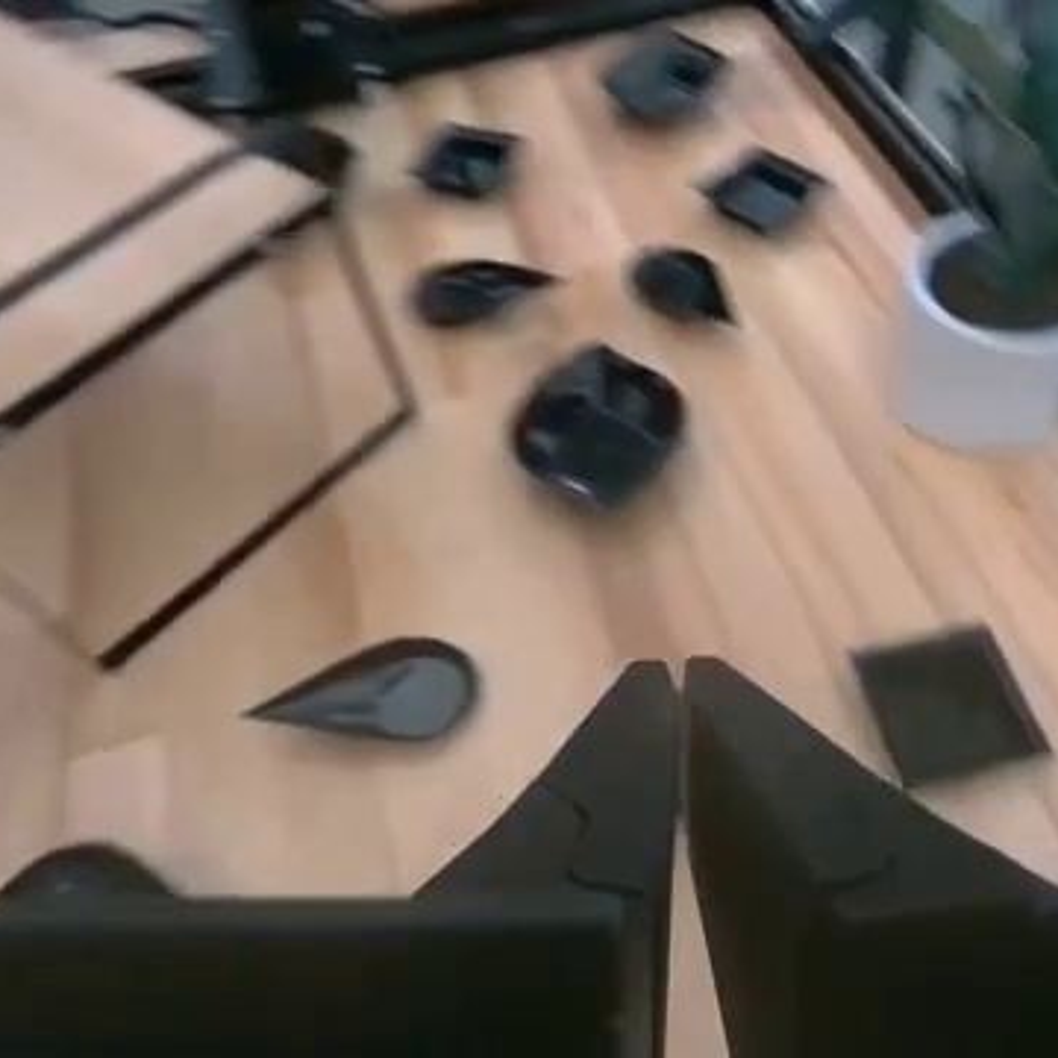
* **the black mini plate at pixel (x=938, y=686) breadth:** 5.9 centimeters
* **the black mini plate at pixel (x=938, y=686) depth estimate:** 39.5 centimeters
